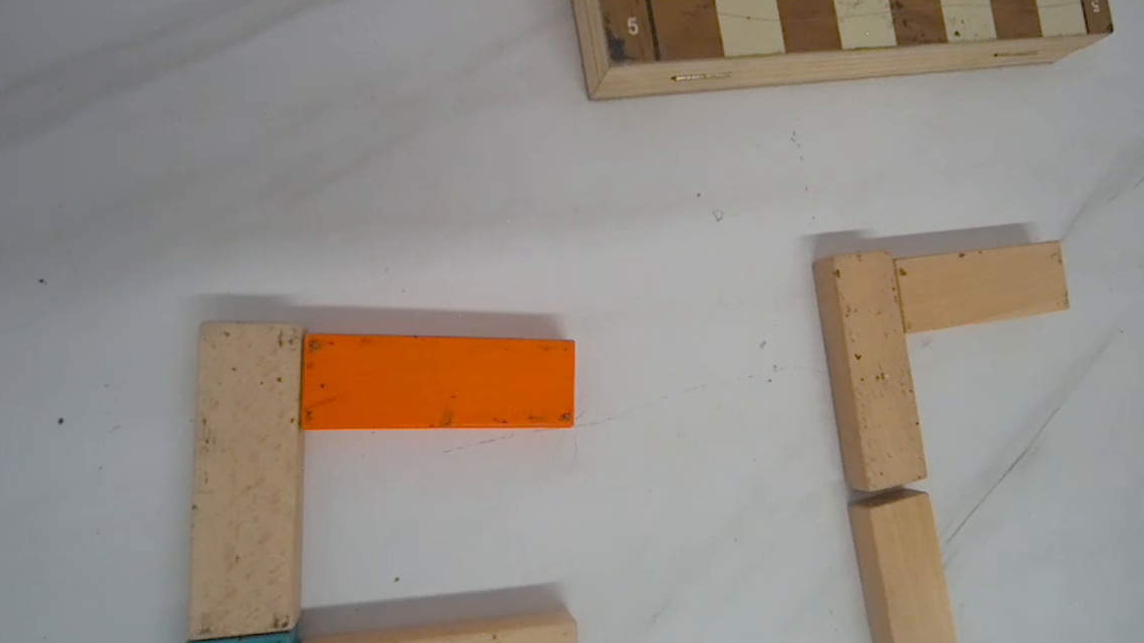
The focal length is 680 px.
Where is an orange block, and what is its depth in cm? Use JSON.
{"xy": [381, 382], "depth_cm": 22.1}
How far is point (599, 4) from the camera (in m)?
0.24
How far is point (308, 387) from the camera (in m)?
0.21
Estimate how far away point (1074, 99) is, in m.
0.33
